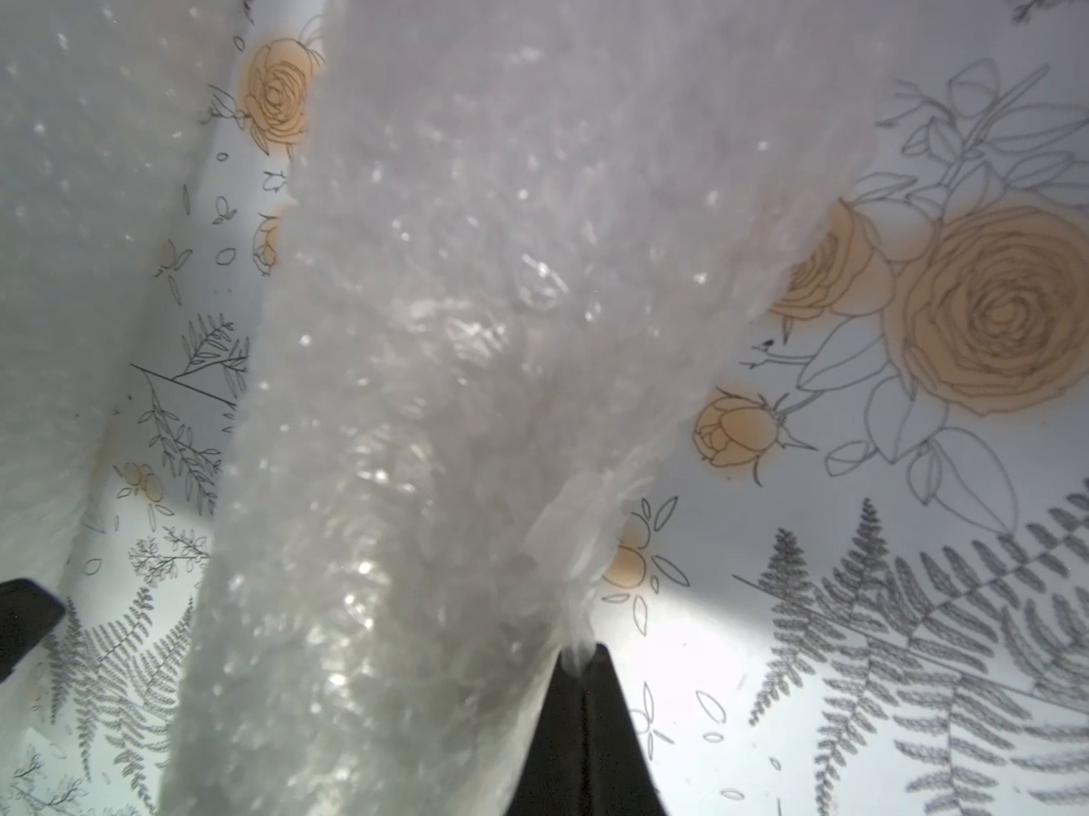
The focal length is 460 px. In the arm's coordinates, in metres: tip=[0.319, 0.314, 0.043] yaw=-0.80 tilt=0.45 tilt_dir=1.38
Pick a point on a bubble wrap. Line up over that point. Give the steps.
Bubble wrap: at (61, 89)
Spot straight below the gripper: (609, 602)
Offset right in the image: about -0.118 m
Offset up in the image: about 0.116 m
Image right, in the arm's axes = (cos(yaw), sin(yaw)) = (cos(-0.80), sin(-0.80)) = (0.697, -0.717)
Image up, in the arm's axes = (-sin(yaw), cos(yaw)) = (0.717, 0.697)
Move = offset right * image right + offset up * image up = -0.118 * (0.697, -0.717) + 0.116 * (0.717, 0.697) = (0.001, 0.165) m
New position = tip + move = (0.319, 0.314) + (0.001, 0.165) = (0.320, 0.479) m
Length of the move = sqrt(0.001^2 + 0.165^2) = 0.165 m
Lined up before the move (within 0.02 m)? 0.165 >= 0.02, so no
